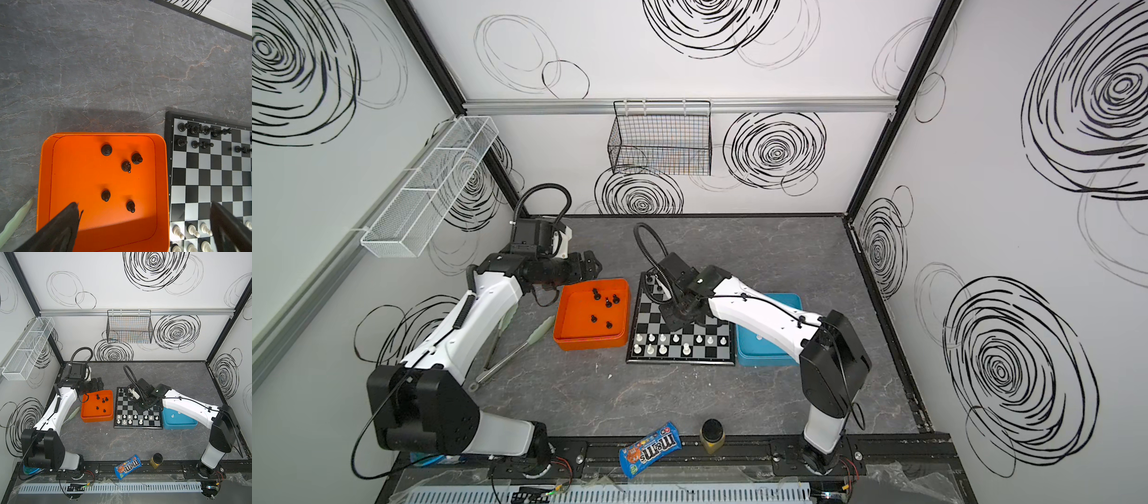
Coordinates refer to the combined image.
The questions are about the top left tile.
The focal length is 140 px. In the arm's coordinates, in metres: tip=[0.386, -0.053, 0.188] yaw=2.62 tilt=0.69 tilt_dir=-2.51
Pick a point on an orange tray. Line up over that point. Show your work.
Orange tray: pixel (44, 174)
Going straight down, the gripper lands at: (113, 173)
Offset right in the image ≈ -0.098 m
Offset up in the image ≈ 0.008 m
Image right, in the arm's axes = (cos(yaw), sin(yaw)) = (cos(2.62), sin(2.62)) = (-0.867, 0.498)
Image up, in the arm's axes = (-sin(yaw), cos(yaw)) = (-0.498, -0.867)
Move = offset right × image right + offset up × image up = -0.098 × (-0.867, 0.498) + 0.008 × (-0.498, -0.867) = (0.081, -0.056) m
Goal = tip + move = (0.386, -0.053) + (0.081, -0.056) = (0.467, -0.109) m
Distance to move = √(0.081² + (-0.056)²) = 0.098 m
Already lined up (within 0.02 m)? 0.098 ≥ 0.02, so no
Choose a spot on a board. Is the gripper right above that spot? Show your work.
Board: pixel (204, 177)
Going straight down, the gripper lands at: (113, 173)
Offset right in the image ≈ 0.193 m
Offset up in the image ≈ -0.017 m
Image right, in the arm's axes = (cos(yaw), sin(yaw)) = (cos(2.62), sin(2.62)) = (-0.867, 0.498)
Image up, in the arm's axes = (-sin(yaw), cos(yaw)) = (-0.498, -0.867)
Move = offset right × image right + offset up × image up = 0.193 × (-0.867, 0.498) + (-0.017) × (-0.498, -0.867) = (-0.159, 0.111) m
Goal = tip + move = (0.386, -0.053) + (-0.159, 0.111) = (0.227, 0.058) m
Distance to move = √((-0.159)² + 0.111²) = 0.194 m
Lined up (within 0.02 m)? 0.194 ≥ 0.02, so no
